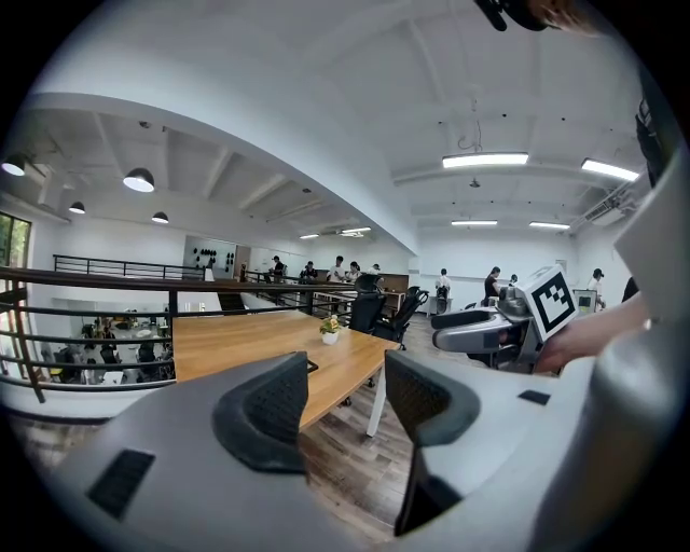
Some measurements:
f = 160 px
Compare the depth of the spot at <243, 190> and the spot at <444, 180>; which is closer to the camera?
the spot at <444, 180>

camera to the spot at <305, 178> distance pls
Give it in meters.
1.59 m

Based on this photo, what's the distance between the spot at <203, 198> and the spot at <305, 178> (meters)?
5.05 m

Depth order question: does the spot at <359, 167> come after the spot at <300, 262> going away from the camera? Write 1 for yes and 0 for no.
0

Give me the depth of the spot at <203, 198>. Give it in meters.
4.00 m

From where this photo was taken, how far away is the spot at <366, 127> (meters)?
2.13 m

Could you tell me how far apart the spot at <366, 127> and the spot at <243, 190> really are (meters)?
3.84 m

